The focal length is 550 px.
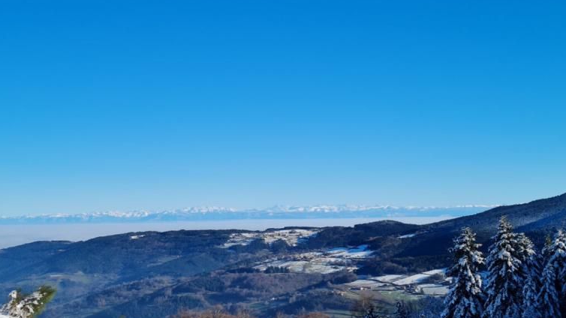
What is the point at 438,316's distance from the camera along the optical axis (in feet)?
109

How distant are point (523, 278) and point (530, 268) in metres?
1.39

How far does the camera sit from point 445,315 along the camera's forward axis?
29.2m

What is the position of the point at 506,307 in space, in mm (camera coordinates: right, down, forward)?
(10933, 7365, 27381)

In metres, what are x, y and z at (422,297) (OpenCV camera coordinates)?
(19.38, 19.49, 77.41)

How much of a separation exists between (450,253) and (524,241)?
4158 mm

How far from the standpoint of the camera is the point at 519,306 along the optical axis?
27481 mm

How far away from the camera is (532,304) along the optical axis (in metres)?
26.8

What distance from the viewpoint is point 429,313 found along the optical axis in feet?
121

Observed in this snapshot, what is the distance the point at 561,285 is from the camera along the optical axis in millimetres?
28864

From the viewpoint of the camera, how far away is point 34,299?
19367 millimetres

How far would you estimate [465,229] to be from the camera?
28827 millimetres

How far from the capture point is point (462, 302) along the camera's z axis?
28.3 metres

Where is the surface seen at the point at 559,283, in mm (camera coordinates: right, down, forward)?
(14167, 6432, 28833)
